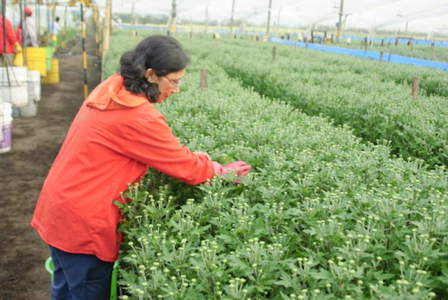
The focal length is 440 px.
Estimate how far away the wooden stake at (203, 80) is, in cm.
689.8
